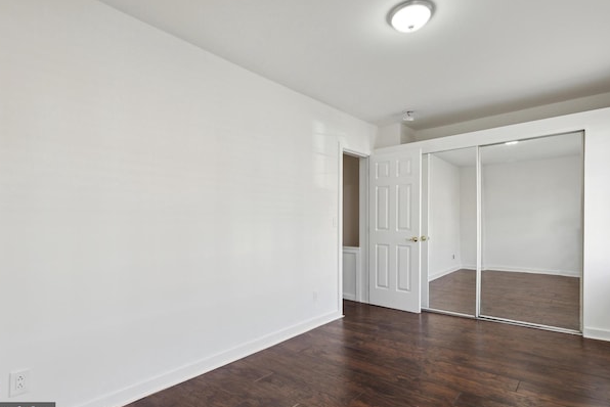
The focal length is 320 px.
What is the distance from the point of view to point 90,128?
2041 mm

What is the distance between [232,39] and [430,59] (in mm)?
1686

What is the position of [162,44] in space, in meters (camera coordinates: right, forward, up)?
(-1.06, 2.41, 1.18)

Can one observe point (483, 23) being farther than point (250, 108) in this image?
No

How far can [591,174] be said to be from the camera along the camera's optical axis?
126 inches

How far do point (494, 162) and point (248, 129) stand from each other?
9.96ft

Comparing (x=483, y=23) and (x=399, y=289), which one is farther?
(x=399, y=289)

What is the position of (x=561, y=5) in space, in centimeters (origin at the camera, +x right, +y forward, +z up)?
(168, 206, 129)

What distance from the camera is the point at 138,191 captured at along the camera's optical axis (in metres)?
2.24

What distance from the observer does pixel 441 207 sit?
14.2ft

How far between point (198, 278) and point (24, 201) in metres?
1.20

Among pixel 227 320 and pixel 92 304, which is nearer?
pixel 92 304

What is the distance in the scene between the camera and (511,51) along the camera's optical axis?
2.64 meters

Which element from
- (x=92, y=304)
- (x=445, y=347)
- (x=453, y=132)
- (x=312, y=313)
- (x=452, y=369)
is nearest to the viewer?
(x=92, y=304)

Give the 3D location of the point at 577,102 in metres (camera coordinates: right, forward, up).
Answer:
(3.18, 3.66, 1.17)

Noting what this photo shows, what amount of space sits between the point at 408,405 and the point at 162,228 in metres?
2.07

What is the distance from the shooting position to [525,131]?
353cm

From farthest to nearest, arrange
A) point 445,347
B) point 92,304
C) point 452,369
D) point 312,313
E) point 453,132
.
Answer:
point 453,132 > point 312,313 > point 445,347 > point 452,369 > point 92,304

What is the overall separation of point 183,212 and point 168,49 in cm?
123

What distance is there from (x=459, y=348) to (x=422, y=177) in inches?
85.9

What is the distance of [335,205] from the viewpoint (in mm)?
3992

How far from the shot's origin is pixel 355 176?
512 centimetres

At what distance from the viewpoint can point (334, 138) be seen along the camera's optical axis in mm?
3995
